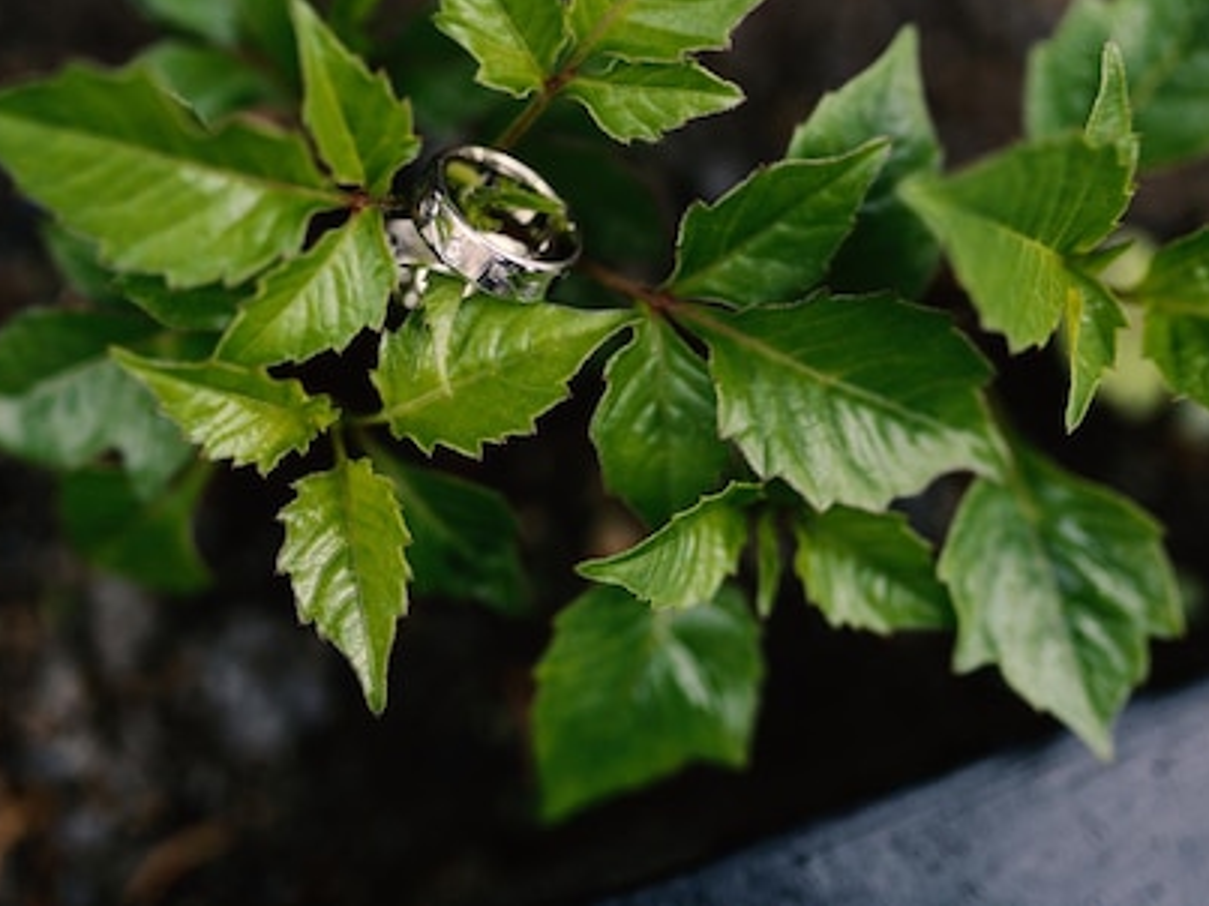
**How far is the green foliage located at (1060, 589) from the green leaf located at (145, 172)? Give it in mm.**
133 millimeters

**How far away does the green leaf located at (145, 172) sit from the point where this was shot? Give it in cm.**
29.9 centimeters

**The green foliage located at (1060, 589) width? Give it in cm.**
3.0 centimeters

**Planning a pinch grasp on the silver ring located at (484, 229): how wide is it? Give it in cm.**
2.2 centimeters

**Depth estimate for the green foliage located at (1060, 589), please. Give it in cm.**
33.1 centimeters

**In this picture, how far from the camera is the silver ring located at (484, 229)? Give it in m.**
0.298 meters

